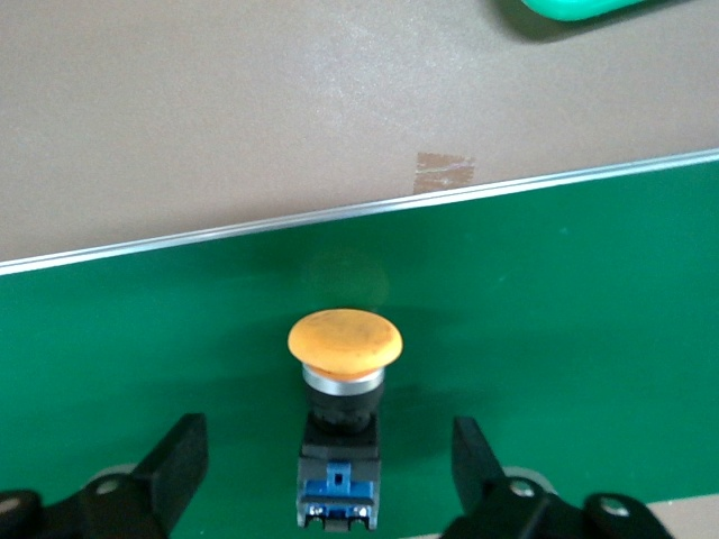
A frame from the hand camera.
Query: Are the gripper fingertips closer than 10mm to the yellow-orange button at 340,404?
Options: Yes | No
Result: No
